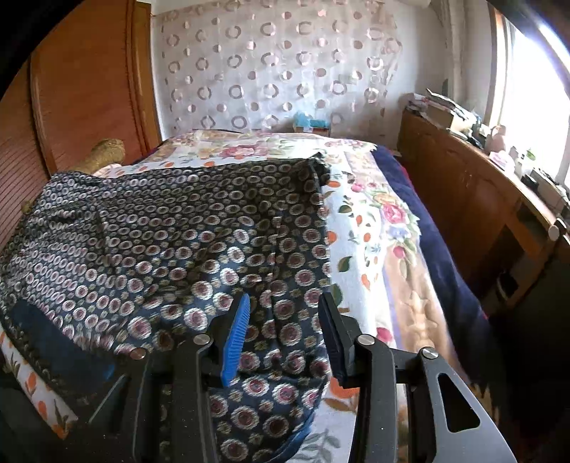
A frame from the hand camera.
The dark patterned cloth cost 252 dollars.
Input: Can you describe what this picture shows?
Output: It shows a bedroom with a dark patterned cloth spread over a floral bed, a curtain behind it, wooden furniture on both sides and black gripper fingers in the foreground.
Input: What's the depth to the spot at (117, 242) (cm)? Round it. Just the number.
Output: 21
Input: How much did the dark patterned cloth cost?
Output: The dark patterned cloth cost 252 dollars.
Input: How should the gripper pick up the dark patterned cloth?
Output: Pinch it gently by an edge or corner and lift slowly so it doesn't snag or drag the bedding with it.
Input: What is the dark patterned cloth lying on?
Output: The dark patterned cloth is lying on a bed with a floral cover.
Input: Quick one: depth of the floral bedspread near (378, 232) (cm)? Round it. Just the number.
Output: 70
